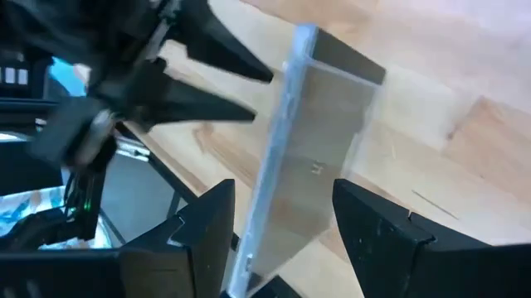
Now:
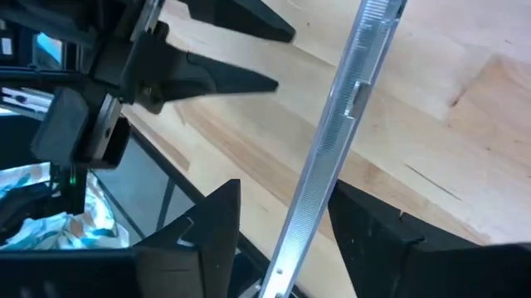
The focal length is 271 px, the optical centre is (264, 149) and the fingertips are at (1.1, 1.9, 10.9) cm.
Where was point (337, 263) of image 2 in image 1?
[347, 278]
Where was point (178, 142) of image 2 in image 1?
[198, 170]
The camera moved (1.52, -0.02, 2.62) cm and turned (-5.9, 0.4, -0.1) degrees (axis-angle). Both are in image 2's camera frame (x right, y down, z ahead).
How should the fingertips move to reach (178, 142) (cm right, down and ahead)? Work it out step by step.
In image 1: (198, 170)
Lens distortion: small
Without the rotation = (198, 170) rotated by (5.9, -0.4, 0.1) degrees = (196, 142)
Parallax in x = 196 − 178 = 18 px
Pixels from centre = 196 − 264 = -68 px
Depth = (focal length × move right − pixels from centre × move ahead) ÷ parallax = (271 × 1.52 − (-68) × 2.62) ÷ 18 = (411.92 − (-178.16)) ÷ 18 = 590.08 ÷ 18 = 32.8 cm
Right of the camera = (x − centre x) × depth ÷ focal length = (178 − 264) × 32.8 ÷ 271 = -10.4 cm
Down from the camera = (y − centre y) × depth ÷ focal length = (142 − 149) × 32.8 ÷ 271 = -0.8 cm
Offset = (right, down, depth) − fingertips = (-10.4, -0.8, 32.8) − (1.1, 1.9, 10.9) = (-11.5, -2.7, 21.9) cm
Between the fingers? no
